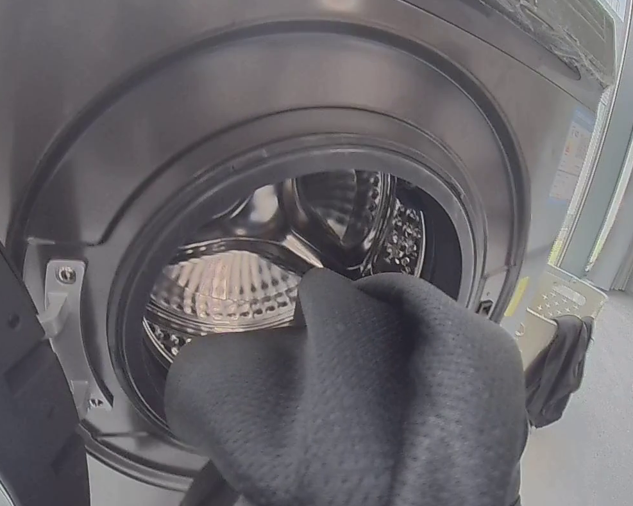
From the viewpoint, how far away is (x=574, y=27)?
20.3 cm

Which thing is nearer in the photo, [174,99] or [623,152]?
[174,99]

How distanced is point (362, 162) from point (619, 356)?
1566 mm

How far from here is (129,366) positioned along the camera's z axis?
0.712ft

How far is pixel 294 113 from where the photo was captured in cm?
18.1

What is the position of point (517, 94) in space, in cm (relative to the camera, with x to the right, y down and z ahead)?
(16.2, -12.6, 22.0)

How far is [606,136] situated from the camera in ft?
4.55

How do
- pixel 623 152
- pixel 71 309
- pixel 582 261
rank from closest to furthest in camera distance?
pixel 71 309
pixel 623 152
pixel 582 261

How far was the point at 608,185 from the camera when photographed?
1425mm

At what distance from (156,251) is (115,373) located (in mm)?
105

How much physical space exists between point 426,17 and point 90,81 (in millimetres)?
193

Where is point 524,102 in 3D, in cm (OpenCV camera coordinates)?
(17.4, -12.3, 22.7)

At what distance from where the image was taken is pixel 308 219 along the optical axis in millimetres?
551

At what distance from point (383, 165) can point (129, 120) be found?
154 millimetres

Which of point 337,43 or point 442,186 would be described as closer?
point 337,43

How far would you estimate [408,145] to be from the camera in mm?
216

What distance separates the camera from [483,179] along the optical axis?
25.7cm

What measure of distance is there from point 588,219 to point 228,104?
2.12 metres

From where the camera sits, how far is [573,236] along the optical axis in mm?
1639

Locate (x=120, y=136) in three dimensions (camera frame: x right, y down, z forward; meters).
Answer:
(-0.103, -0.057, 0.153)

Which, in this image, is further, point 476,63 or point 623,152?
point 623,152

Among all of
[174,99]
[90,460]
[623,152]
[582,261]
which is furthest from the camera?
[582,261]

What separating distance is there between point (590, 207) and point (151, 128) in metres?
2.16
